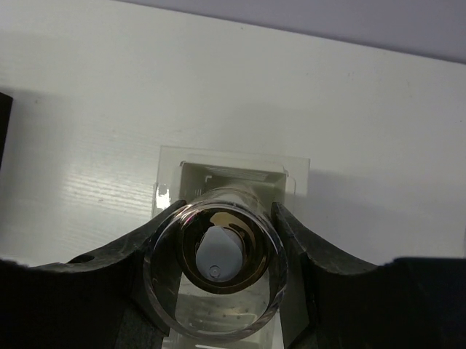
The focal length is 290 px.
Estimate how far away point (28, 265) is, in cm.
32.7
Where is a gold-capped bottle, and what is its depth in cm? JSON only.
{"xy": [215, 256], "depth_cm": 9.9}
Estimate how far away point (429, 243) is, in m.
0.315
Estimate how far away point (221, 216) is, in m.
0.105
